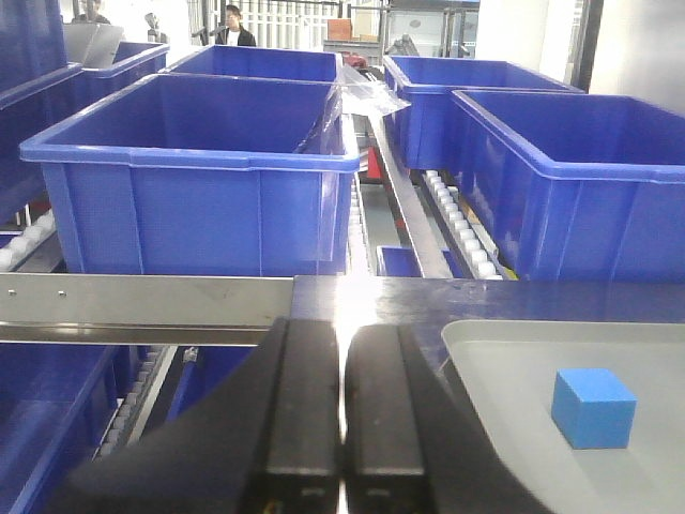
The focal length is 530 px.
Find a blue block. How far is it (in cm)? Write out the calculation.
Location: (593, 406)
Endpoints: (594, 368), (594, 448)
Size in the image = 448 - 368 = 80 px
Real size ≈ 4.9 cm
Depth = focal length * real size / size in the image = 530 * 4.9 / 80 = 32.5 cm
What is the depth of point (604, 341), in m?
0.46
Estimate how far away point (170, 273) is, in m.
0.61
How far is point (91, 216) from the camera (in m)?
0.57
